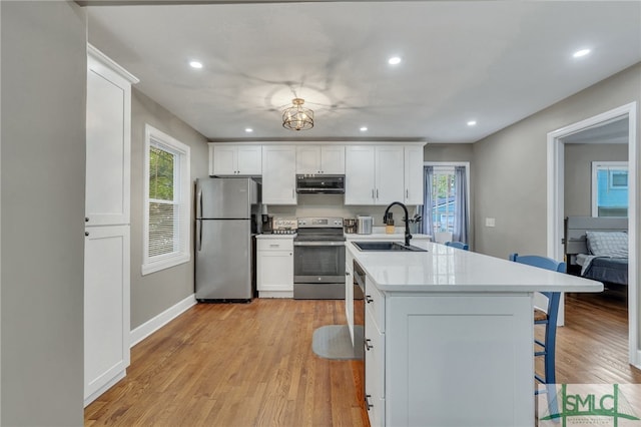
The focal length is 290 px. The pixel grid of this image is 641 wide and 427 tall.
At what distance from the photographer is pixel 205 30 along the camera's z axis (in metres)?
1.85

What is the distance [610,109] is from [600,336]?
2127 millimetres

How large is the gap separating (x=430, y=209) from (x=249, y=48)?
380 cm

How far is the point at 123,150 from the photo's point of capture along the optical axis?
2082 mm

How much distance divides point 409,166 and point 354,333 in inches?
116

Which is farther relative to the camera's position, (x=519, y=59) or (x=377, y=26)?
(x=519, y=59)

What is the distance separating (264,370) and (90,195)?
1712 mm

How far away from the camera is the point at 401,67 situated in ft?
7.51

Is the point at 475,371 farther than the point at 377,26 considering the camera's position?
No

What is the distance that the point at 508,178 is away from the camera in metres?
3.92

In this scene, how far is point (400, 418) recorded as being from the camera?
1.18 m

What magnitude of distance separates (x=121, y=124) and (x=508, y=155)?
14.5 ft

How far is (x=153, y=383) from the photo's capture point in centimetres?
205

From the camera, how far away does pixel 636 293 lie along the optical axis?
7.31 feet

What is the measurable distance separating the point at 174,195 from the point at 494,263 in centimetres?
350

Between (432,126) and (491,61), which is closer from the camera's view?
(491,61)

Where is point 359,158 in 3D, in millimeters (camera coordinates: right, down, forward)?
(600, -849, 4449)

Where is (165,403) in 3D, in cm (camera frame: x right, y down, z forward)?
(-99, 121, 183)

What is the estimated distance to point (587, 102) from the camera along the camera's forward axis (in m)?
2.71

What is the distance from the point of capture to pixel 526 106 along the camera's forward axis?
3170 mm

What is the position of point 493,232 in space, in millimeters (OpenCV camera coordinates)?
(2601, 279, 4305)

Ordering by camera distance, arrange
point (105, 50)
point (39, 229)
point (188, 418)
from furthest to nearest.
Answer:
point (105, 50)
point (188, 418)
point (39, 229)

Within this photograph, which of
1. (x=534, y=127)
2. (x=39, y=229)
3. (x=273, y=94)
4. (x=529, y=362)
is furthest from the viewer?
(x=534, y=127)
